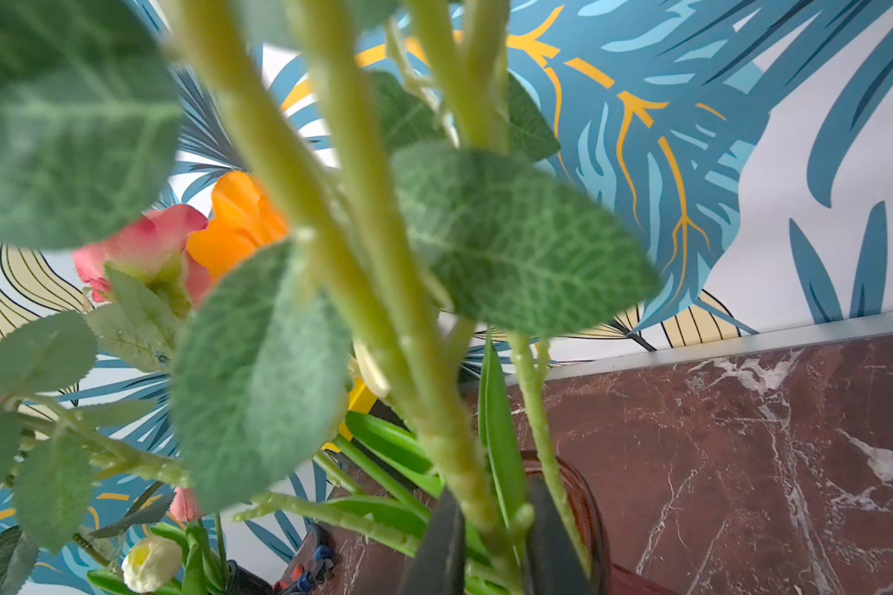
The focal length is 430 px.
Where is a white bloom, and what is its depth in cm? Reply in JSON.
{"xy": [153, 559], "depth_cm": 31.1}
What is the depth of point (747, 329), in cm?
43.7
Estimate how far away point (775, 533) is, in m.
0.298
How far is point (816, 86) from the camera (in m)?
0.289
